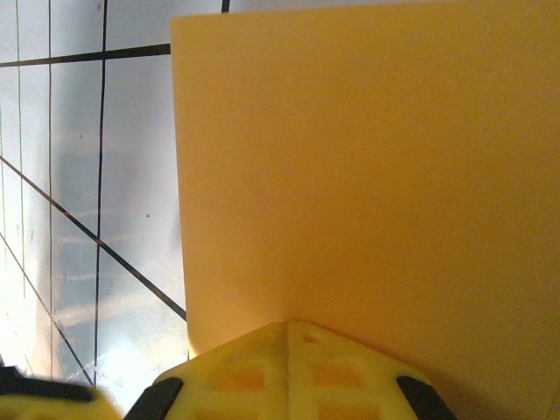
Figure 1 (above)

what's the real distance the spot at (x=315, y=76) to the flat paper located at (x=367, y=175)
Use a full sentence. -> The 3D distance between the spot at (x=315, y=76) and the flat paper located at (x=367, y=175) comes to 24 mm.
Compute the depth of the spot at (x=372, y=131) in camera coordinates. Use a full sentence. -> Along the camera's viewing axis, the spot at (x=372, y=131) is 67 mm out.
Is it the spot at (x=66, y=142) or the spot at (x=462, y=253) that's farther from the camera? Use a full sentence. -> Of the spot at (x=66, y=142) and the spot at (x=462, y=253), the one farther from the camera is the spot at (x=66, y=142).
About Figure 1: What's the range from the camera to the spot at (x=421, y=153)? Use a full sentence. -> Along the camera's viewing axis, the spot at (x=421, y=153) is 62 mm out.
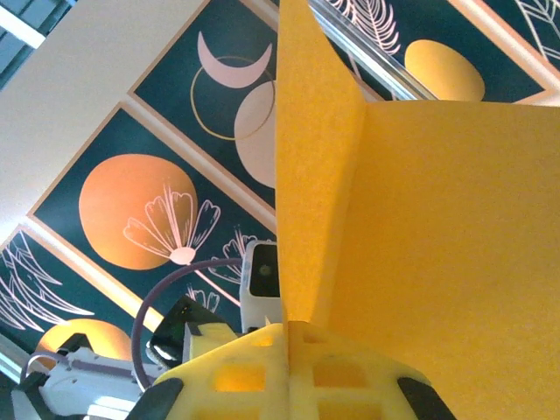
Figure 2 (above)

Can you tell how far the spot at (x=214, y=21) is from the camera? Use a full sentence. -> Relative to the camera, the spot at (x=214, y=21) sits at a depth of 722 mm.
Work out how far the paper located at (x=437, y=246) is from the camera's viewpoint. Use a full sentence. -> The estimated depth of the paper located at (x=437, y=246) from the camera is 161 mm.
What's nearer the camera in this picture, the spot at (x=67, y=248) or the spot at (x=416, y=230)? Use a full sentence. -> Comparing the spot at (x=67, y=248) and the spot at (x=416, y=230), the smaller distance from the camera belongs to the spot at (x=416, y=230).
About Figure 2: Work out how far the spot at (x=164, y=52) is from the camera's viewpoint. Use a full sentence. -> The depth at the spot at (x=164, y=52) is 720 mm.
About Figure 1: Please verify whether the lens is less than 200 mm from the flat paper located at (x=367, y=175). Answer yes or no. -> yes
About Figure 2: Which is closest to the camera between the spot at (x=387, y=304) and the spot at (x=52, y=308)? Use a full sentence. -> The spot at (x=387, y=304) and the spot at (x=52, y=308) differ in depth, and the closer of them is the spot at (x=387, y=304).
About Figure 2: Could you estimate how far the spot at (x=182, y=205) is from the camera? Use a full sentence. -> The depth of the spot at (x=182, y=205) is 746 mm.
